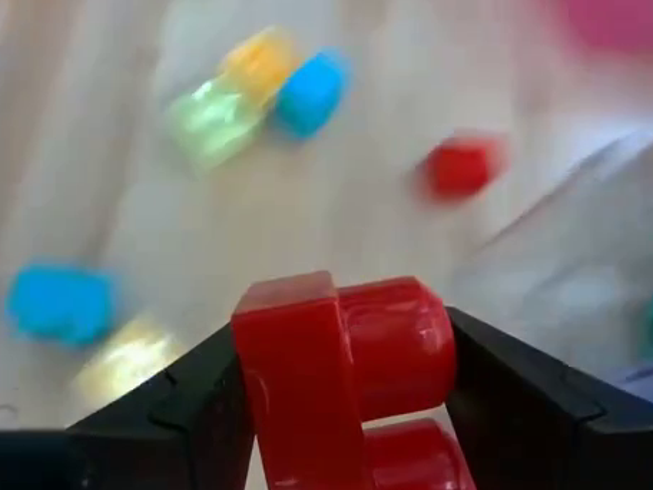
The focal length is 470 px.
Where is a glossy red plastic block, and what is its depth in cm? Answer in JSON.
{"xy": [347, 348], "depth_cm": 8.3}
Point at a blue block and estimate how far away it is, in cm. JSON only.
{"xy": [311, 92], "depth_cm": 23.3}
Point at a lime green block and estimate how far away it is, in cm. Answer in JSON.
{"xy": [216, 119], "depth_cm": 22.6}
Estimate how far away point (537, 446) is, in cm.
6.6
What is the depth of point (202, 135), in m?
0.222
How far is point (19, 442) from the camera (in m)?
0.035
